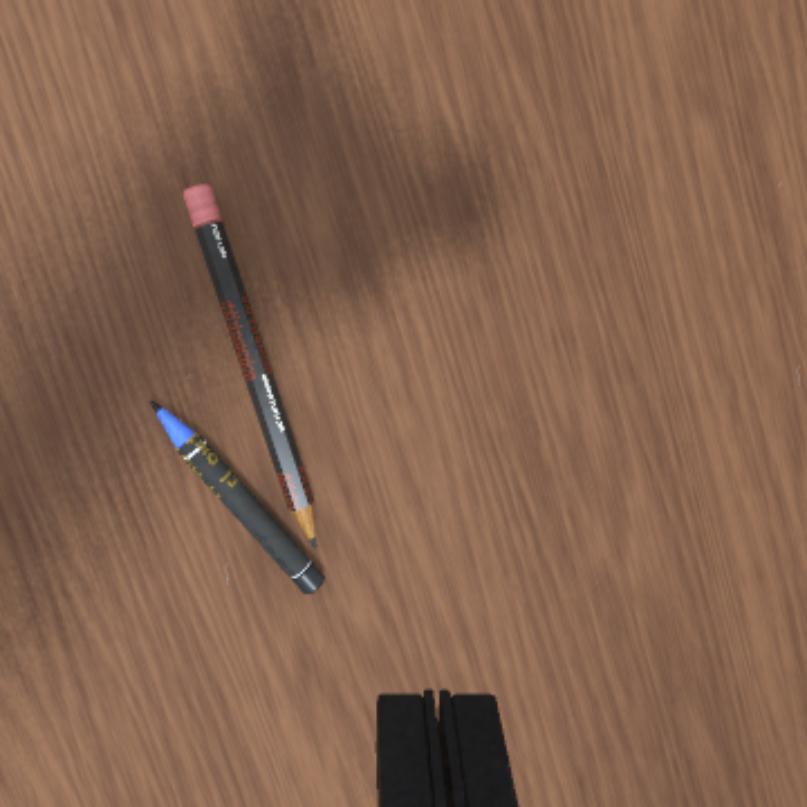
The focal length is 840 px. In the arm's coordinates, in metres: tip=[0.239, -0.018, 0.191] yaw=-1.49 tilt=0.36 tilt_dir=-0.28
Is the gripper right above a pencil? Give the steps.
Pencil: pixel (252, 355)
Spot straight below the gripper: (302, 445)
Gap right in the picture ≈ -0.018 m
Gap up in the picture ≈ 0.032 m
Picture right, in the arm's axes = (cos(yaw), sin(yaw)) = (cos(-1.49), sin(-1.49)) = (0.081, -0.997)
Picture up, in the arm's axes = (-sin(yaw), cos(yaw)) = (0.997, 0.081)
Move = gap right × picture right + gap up × picture up = -0.018 × (0.081, -0.997) + 0.032 × (0.997, 0.081) = (0.030, 0.021) m
New position = tip + move = (0.239, -0.018) + (0.030, 0.021) = (0.269, 0.003) m
Length of the move = √(0.030² + 0.021²) = 0.037 m
Lined up (within 0.02 m)? 0.037 ≥ 0.02, so no
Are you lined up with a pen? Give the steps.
Pen: pixel (240, 503)
Spot straight below the gripper: (302, 445)
Gap right in the picture ≈ -0.022 m
Gap up in the picture ≈ -0.018 m
Picture right, in the arm's axes = (cos(yaw), sin(yaw)) = (cos(-1.49), sin(-1.49)) = (0.081, -0.997)
Picture up, in the arm's axes = (-sin(yaw), cos(yaw)) = (0.997, 0.081)
Move = gap right × picture right + gap up × picture up = -0.022 × (0.081, -0.997) + (-0.018) × (0.997, 0.081) = (-0.020, 0.020) m
New position = tip + move = (0.239, -0.018) + (-0.020, 0.020) = (0.219, 0.002) m
Length of the move = √((-0.020)² + 0.020²) = 0.028 m
Lined up (within 0.02 m)? 0.028 ≥ 0.02, so no
